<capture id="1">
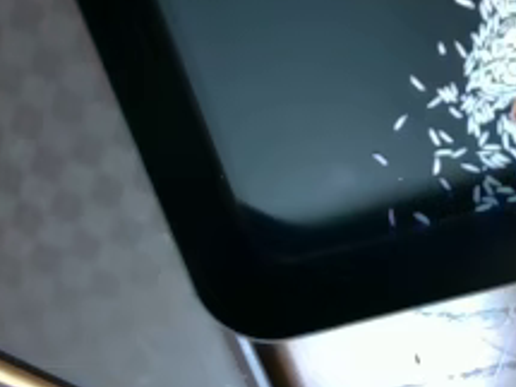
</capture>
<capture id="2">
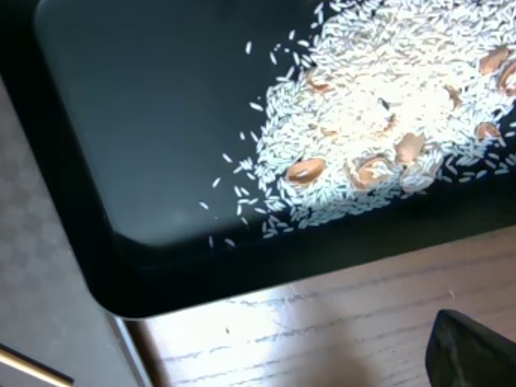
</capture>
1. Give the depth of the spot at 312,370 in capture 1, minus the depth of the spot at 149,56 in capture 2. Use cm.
6.6 cm
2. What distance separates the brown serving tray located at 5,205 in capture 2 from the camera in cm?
roughly 27.3 cm
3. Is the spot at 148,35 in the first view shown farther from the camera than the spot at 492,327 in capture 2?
no
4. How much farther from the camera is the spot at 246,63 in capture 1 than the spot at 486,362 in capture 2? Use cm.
19.0 cm
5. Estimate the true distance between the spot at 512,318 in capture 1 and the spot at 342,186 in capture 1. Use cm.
roughly 8.4 cm
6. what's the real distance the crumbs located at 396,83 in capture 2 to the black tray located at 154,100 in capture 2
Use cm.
roughly 12.8 cm
